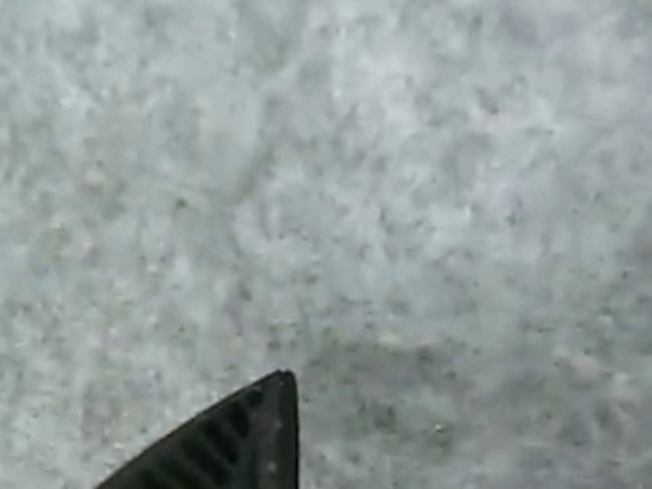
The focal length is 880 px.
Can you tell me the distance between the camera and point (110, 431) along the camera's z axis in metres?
0.127

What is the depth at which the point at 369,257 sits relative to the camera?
0.390ft

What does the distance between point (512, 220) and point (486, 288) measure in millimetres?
10

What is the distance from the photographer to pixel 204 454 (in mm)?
106

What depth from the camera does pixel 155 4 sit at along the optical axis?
10.8 centimetres

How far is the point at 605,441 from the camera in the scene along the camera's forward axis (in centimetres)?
12.8

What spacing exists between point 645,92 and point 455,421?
5.3 cm

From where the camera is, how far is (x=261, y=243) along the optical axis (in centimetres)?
11.8

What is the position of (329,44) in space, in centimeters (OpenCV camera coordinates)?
(0.1, -2.5, 11.0)

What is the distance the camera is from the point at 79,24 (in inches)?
4.29

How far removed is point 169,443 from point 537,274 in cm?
5.3

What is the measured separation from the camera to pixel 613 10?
10.9 cm

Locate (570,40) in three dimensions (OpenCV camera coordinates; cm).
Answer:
(3.1, -2.6, 11.0)

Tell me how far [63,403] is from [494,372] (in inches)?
2.39

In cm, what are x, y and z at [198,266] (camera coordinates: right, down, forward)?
(-1.7, 0.3, 11.9)

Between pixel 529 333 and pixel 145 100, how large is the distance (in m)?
0.060

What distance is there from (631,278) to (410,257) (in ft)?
0.102

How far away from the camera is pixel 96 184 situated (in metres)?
0.115
